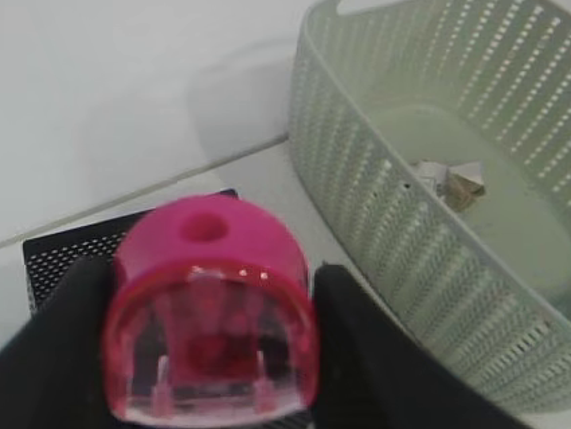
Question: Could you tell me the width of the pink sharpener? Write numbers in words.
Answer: Thirty-two millimetres

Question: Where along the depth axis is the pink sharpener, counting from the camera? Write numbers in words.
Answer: One hundred six millimetres

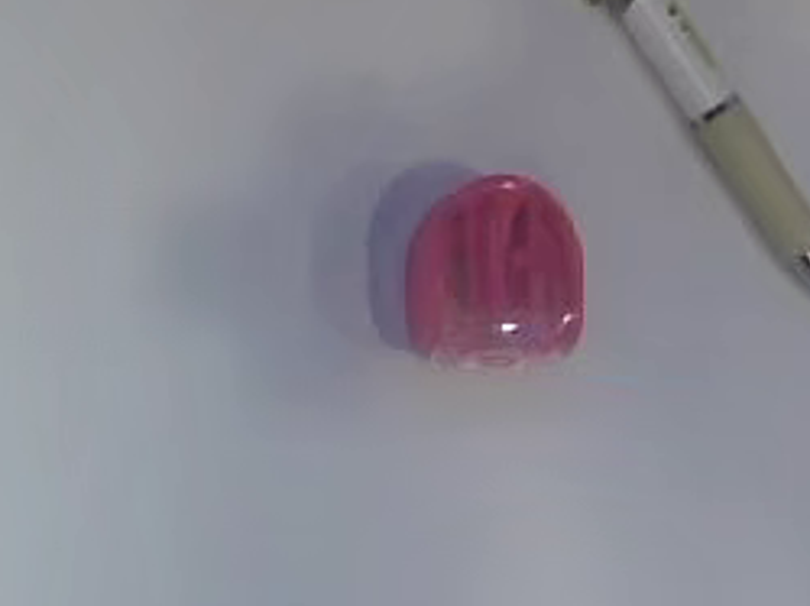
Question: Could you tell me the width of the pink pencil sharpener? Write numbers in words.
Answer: Thirty-eight millimetres

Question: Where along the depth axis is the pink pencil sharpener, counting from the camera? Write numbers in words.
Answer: Three hundred forty-four millimetres

